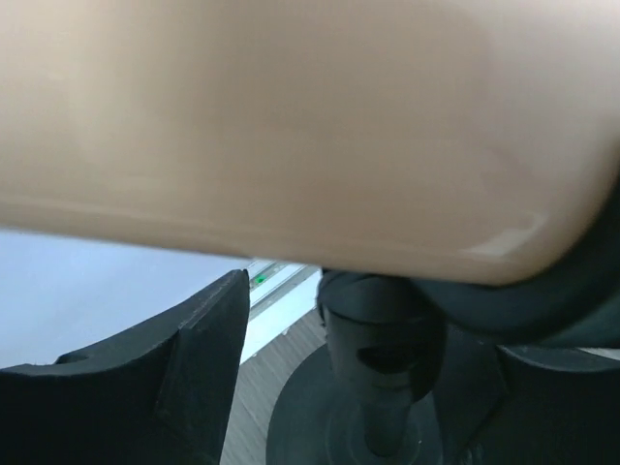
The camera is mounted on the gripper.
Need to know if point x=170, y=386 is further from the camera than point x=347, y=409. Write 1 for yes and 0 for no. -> 0
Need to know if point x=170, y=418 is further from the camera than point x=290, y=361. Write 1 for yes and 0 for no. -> 0
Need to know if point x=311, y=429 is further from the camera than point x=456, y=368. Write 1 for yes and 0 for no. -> 1
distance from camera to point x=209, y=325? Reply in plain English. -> Depth: 106 millimeters.
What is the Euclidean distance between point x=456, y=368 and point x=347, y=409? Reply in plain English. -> Approximately 112 millimeters.
